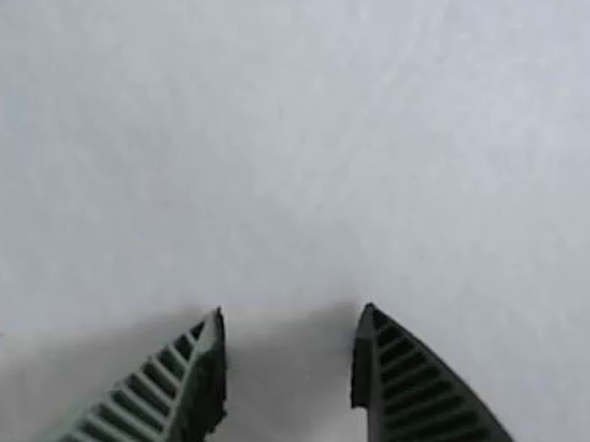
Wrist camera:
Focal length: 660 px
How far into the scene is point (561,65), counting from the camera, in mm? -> 139 mm
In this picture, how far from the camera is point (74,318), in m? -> 0.120 m
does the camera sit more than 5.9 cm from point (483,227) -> Yes
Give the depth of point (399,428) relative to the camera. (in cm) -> 9.5 cm
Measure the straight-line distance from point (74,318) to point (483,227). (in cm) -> 8.1 cm
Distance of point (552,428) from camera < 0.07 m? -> No
